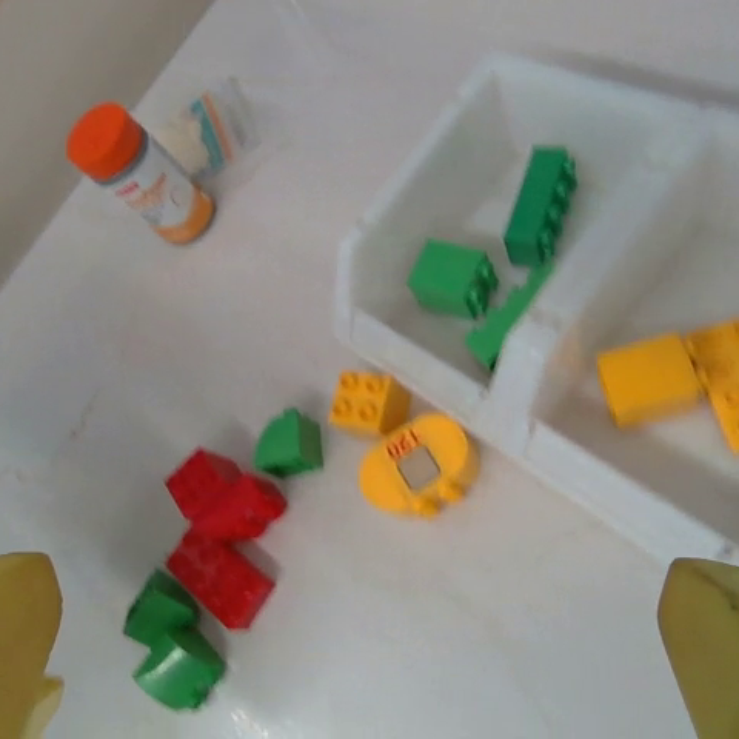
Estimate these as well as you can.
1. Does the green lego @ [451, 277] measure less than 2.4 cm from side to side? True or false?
False.
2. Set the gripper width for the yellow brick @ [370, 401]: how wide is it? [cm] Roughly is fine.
4
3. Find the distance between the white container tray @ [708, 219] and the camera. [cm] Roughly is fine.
32
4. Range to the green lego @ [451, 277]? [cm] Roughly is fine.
34
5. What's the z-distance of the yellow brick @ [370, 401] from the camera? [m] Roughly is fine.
0.33
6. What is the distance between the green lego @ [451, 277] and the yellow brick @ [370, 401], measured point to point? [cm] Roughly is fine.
8
